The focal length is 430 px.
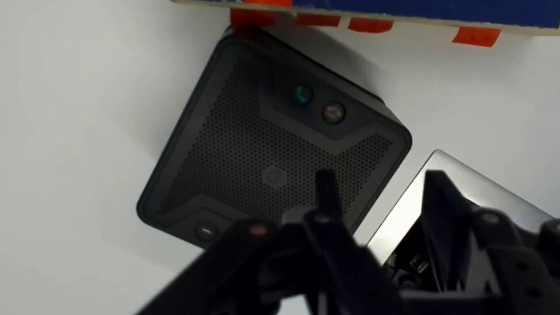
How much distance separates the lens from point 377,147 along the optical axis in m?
0.249

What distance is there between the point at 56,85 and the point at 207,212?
0.140m

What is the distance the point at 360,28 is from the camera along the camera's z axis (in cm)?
26.6

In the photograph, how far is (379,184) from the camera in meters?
0.257

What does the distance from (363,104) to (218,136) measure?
8.4 centimetres

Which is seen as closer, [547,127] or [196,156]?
[196,156]

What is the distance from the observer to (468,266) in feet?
0.400

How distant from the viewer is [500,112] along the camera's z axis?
0.312 meters

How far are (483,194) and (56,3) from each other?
13.18 inches

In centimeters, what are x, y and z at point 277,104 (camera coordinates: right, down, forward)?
(-0.1, -3.0, 24.0)

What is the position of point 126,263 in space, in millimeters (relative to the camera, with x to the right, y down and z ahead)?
(-121, 84, 349)

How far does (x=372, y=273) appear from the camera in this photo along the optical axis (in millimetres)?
94

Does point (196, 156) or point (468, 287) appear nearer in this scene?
point (468, 287)

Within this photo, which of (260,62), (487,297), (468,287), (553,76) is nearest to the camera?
(487,297)

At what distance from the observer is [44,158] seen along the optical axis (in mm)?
316

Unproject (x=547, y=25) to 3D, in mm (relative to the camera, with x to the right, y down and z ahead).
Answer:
(156, -77, 242)

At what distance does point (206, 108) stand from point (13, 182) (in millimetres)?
177

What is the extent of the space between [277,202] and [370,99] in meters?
0.090

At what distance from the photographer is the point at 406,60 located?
0.972 feet

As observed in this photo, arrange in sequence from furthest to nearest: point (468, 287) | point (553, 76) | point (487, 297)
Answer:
1. point (553, 76)
2. point (468, 287)
3. point (487, 297)

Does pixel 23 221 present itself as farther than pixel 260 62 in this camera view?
Yes

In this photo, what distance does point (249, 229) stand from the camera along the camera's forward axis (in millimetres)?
119

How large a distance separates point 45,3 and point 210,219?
6.77 inches
